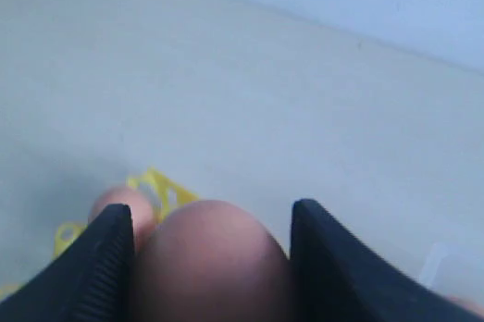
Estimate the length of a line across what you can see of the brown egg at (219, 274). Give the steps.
Physical size ≈ 3.5 cm
Edges: (132, 274), (291, 274)
Size in pixels = 291 - 132 = 159 px
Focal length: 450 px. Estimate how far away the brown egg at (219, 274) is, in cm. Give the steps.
Depth = focal length × physical size / size in pixels = 450 × 3.5 / 159 = 9.9 cm
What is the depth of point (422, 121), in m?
0.393
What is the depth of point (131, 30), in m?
0.522
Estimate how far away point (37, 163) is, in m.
0.404
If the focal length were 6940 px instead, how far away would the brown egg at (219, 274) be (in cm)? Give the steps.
Depth = focal length × physical size / size in pixels = 6940 × 3.5 / 159 = 152.8 cm
